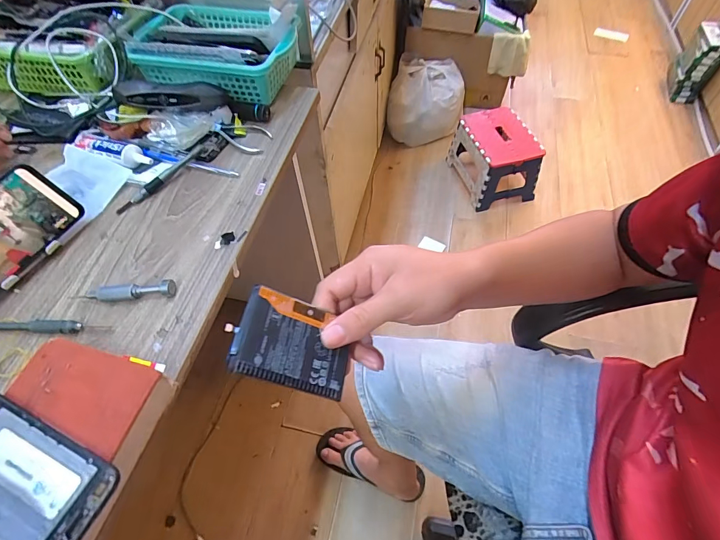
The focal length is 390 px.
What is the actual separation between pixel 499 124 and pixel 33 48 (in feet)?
4.085

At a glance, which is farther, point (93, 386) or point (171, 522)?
point (171, 522)

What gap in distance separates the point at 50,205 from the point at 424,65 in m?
1.360

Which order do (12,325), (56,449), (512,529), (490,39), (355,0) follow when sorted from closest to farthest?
1. (56,449)
2. (12,325)
3. (512,529)
4. (355,0)
5. (490,39)

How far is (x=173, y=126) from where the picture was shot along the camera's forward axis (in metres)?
0.518

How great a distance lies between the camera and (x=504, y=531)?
0.508m

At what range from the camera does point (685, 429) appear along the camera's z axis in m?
0.283

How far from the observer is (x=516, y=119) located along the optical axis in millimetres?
1330

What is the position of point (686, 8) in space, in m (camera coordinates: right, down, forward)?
(1.523, -1.222, 1.779)

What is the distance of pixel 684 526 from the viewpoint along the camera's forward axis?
281 millimetres

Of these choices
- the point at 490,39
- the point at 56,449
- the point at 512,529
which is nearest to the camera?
the point at 56,449

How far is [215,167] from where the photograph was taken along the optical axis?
0.503 metres

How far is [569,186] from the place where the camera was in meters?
1.516

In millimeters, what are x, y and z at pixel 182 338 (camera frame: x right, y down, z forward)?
(-174, 67, 384)

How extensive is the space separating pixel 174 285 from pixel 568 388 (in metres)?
0.465

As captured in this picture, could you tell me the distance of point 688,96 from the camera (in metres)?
1.598

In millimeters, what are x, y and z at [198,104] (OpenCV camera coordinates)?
(-215, -221, 518)

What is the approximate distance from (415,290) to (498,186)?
114.4 centimetres

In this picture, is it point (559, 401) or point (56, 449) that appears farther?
point (559, 401)

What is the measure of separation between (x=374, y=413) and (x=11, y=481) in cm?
38.0

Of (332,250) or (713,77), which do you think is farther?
(713,77)

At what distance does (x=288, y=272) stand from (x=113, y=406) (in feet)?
2.801

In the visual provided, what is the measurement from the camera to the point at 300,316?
29.1 centimetres
